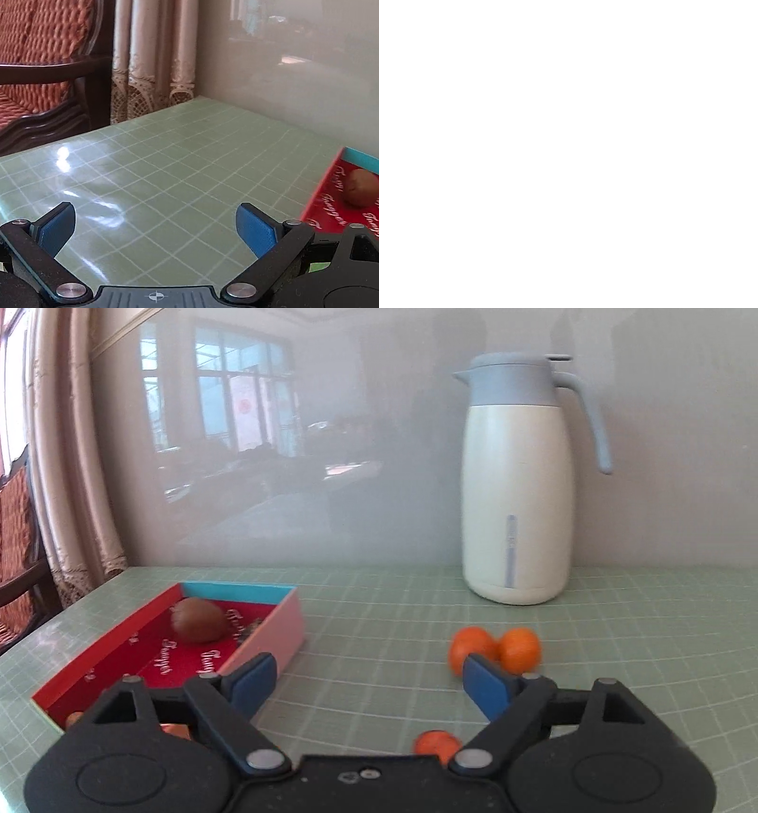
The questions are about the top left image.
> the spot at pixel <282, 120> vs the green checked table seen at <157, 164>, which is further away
The spot at pixel <282, 120>
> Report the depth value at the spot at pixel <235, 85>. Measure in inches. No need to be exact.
27 in
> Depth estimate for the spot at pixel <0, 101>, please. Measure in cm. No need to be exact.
99 cm
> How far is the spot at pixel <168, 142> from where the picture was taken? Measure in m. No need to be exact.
0.44 m
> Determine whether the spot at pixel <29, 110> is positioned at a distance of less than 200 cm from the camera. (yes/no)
Yes
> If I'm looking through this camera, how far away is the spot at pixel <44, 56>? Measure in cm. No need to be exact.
84 cm
